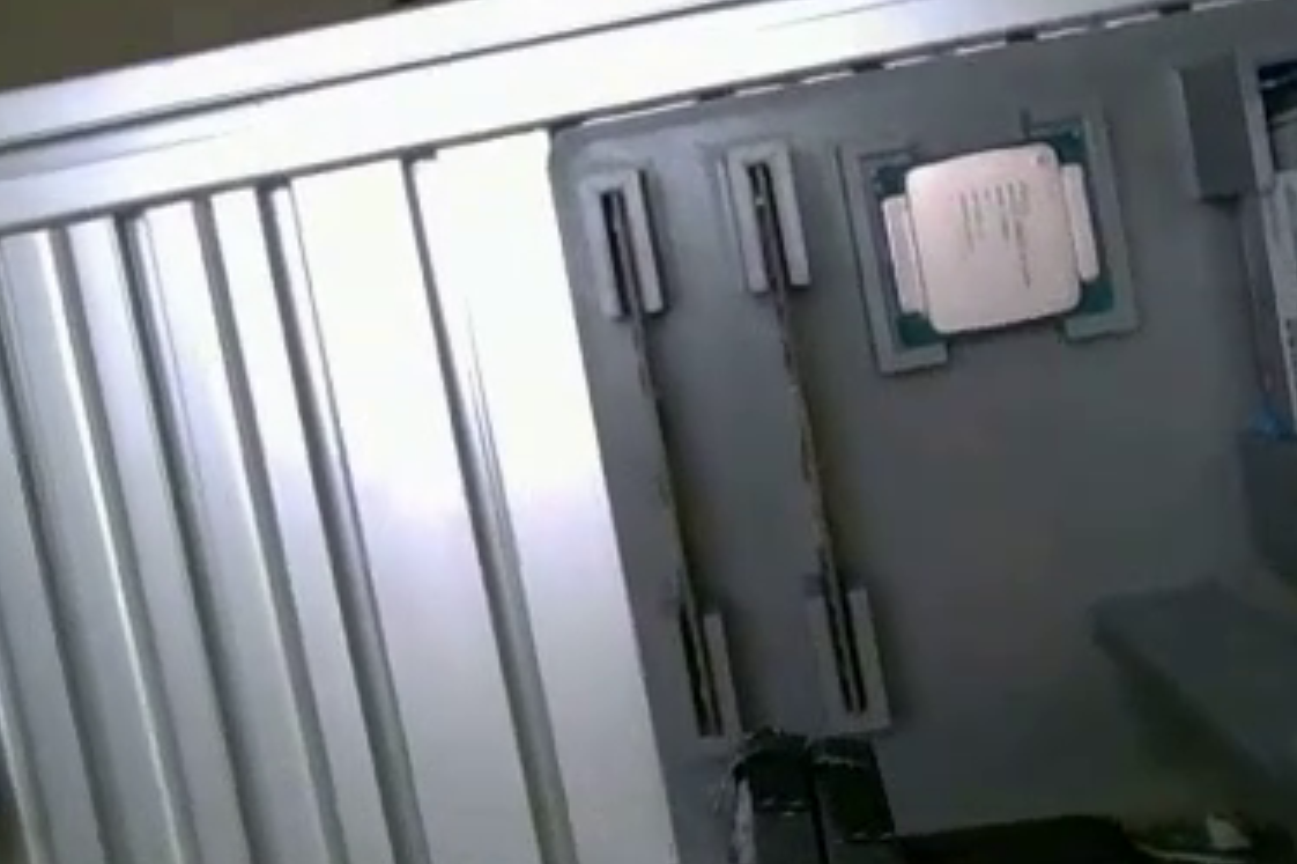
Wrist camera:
**Can you confirm whether the square silver processor chip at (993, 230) is wider than 4 in? (yes/no)**
no

**Horizontal centring check: should the square silver processor chip move left or right, with the camera held still?**
left

